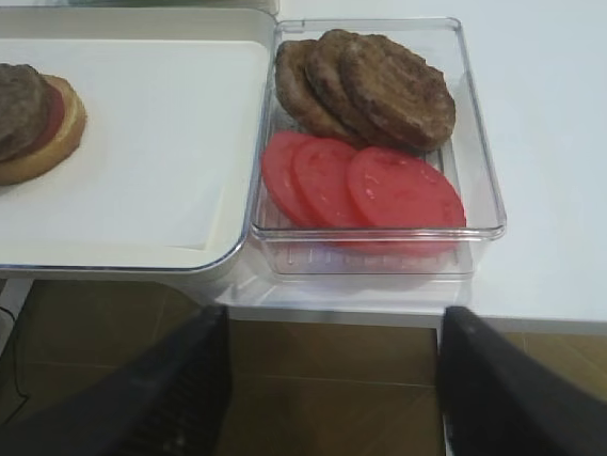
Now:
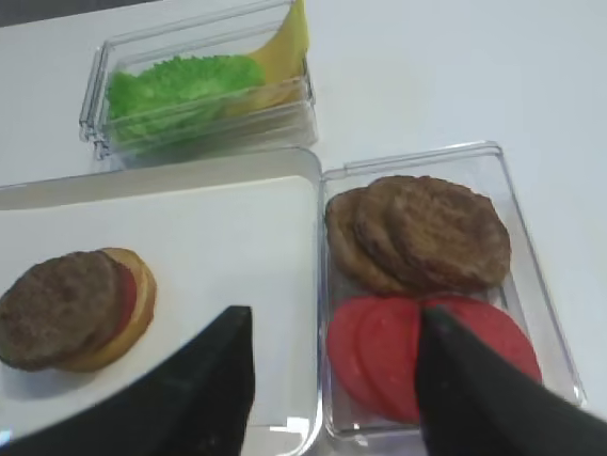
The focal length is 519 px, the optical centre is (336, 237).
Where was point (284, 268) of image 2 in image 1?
[226, 119]
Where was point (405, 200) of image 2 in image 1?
[360, 46]
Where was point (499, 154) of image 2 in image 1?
[458, 28]
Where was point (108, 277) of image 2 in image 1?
[34, 88]
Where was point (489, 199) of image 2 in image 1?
[441, 73]
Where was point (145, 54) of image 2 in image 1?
out of view
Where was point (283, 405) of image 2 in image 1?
[208, 230]
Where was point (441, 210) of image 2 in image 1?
[393, 69]
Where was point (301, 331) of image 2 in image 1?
[236, 174]
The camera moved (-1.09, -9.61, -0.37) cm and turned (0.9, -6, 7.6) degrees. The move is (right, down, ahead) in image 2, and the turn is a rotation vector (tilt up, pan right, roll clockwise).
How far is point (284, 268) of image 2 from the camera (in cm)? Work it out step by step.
Same point in image 1: (226, 119)
Lens distortion: small
With the camera's turn undone = (226, 119) rotated by (-0.9, 6, -7.6) degrees = (268, 141)
Disparity in y = 141 - 268 = -127 px
Pixels from centre = 141 - 237 = -96 px
Depth = (focal length * move down - pixels from centre * move ahead) / disparity = (519 * (-9.61) - (-96) * (-0.37)) / (-127) = (-4987.59 - 35.52) / (-127) = -5023.11 / (-127) = 39.6 cm
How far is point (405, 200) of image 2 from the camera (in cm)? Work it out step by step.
Same point in image 1: (360, 46)
Lens distortion: small
With the camera's turn undone = (360, 46) rotated by (-0.9, 6, -7.6) degrees = (389, 49)
Disparity in y = 49 - 200 = -151 px
Pixels from centre = 49 - 237 = -188 px
Depth = (focal length * move down - pixels from centre * move ahead) / disparity = (519 * (-9.61) - (-188) * (-0.37)) / (-151) = (-4987.59 - 69.56) / (-151) = -5057.15 / (-151) = 33.5 cm
